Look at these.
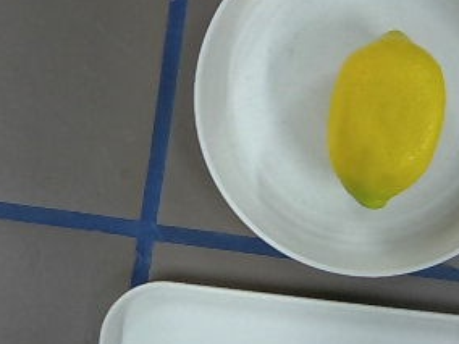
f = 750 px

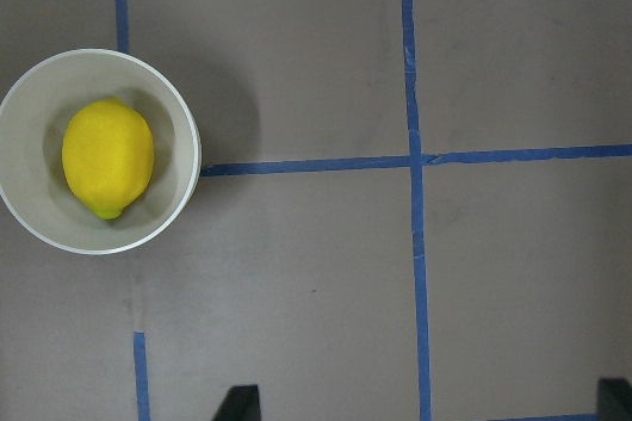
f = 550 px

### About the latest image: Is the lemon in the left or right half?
Left

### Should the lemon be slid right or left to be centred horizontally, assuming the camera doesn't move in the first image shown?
Left

